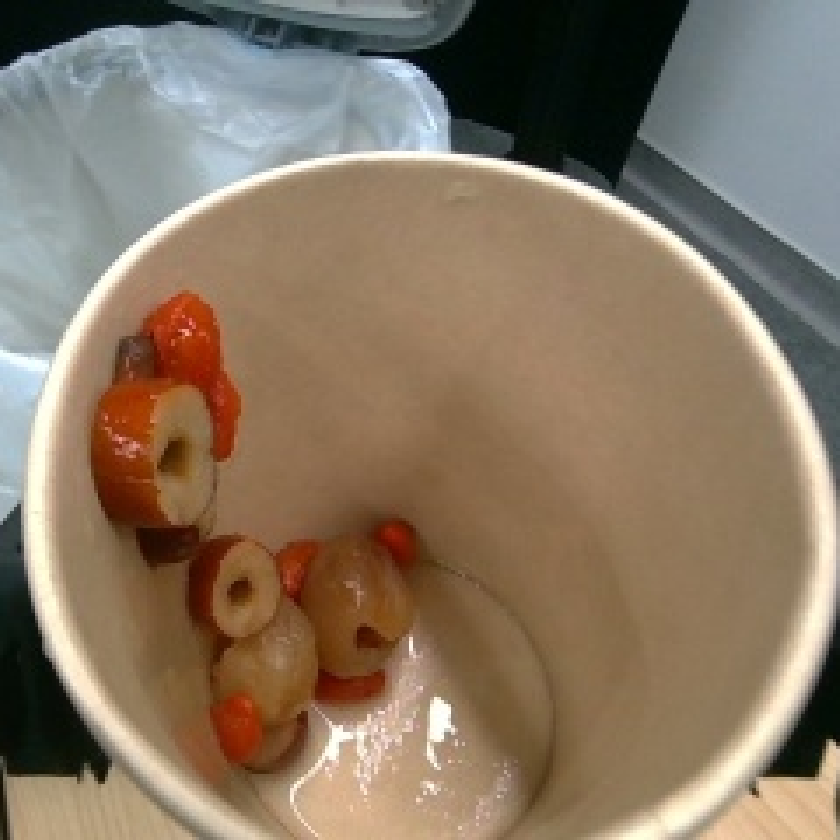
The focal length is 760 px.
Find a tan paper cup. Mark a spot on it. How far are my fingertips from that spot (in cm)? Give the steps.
Where the fingertips would meet: at (379, 464), depth ≈ 11.2 cm
Tan paper cup: at (516, 379), depth ≈ 11.6 cm
Ahead = object depth − fingertip depth = 11.6 − 11.2 = 0.4 cm
Right of the fingertips ≈ 2.1 cm
Down from the fingertips ≈ -1.3 cm
Straight-line distance = √(ahead² + right² + down²) = √(0.4² + 2.1² + (-1.3)²) = 2.5 cm
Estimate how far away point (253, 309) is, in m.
0.102
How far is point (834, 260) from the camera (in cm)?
143.3
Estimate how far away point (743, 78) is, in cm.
146.8
